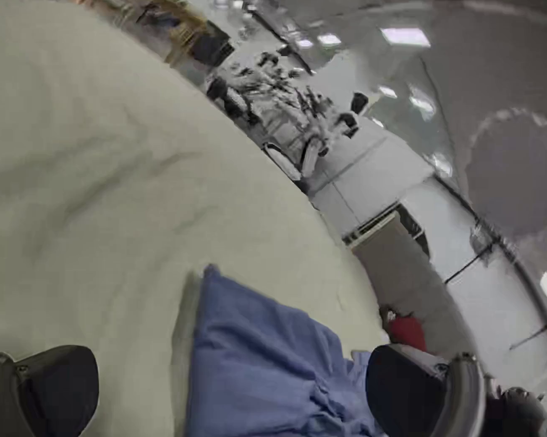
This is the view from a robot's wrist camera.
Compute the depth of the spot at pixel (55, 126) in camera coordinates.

147 millimetres

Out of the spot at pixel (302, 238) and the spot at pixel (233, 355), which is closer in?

the spot at pixel (233, 355)

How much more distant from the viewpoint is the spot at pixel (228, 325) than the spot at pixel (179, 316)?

27 millimetres

